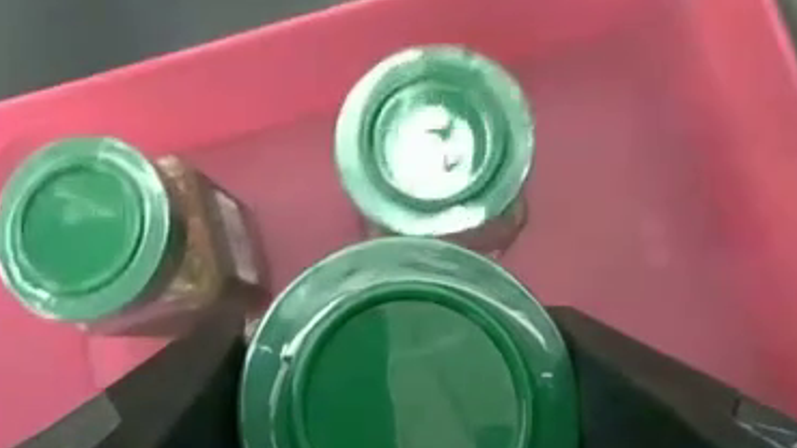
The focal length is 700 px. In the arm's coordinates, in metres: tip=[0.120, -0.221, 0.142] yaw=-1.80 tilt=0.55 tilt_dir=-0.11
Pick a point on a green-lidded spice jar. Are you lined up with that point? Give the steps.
Green-lidded spice jar: pixel (406, 388)
Spot straight below the gripper: (400, 335)
Gap right in the picture ≈ 0.000 m
Gap up in the picture ≈ -0.007 m
Picture right, in the arm's axes = (cos(yaw), sin(yaw)) = (cos(-1.80), sin(-1.80)) = (-0.227, -0.974)
Picture up, in the arm's axes = (-sin(yaw), cos(yaw)) = (0.974, -0.227)
Move = gap right * picture right + gap up * picture up = 0.000 * (-0.227, -0.974) + (-0.007) * (0.974, -0.227) = (-0.007, 0.002) m
New position = tip + move = (0.120, -0.221) + (-0.007, 0.002) = (0.113, -0.219) m
Distance to move = sqrt((-0.007)^2 + 0.002^2) = 0.007 m
Lined up (within 0.02 m)? 0.007 < 0.02, so yes
